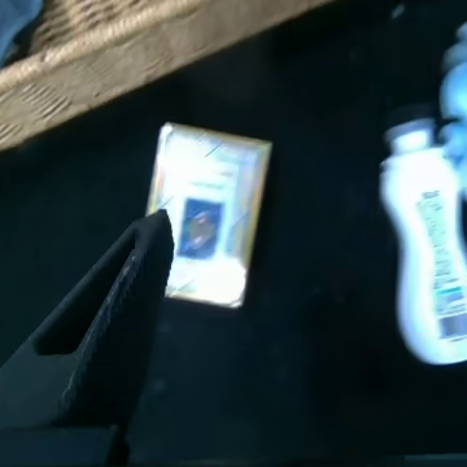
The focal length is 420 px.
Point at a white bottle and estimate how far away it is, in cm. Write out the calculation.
Position in the image: (444, 305)
Opposite edges: (400, 124), (454, 362)
Size in pixels = √((454 - 400)² + (362 - 124)²) = 244 px
Actual size ≈ 13.7 cm
Depth = focal length × actual size / size in pixels = 420 × 13.7 / 244 = 23.6 cm
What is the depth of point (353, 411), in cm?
26.5
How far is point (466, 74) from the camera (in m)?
0.203
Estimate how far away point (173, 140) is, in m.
0.237
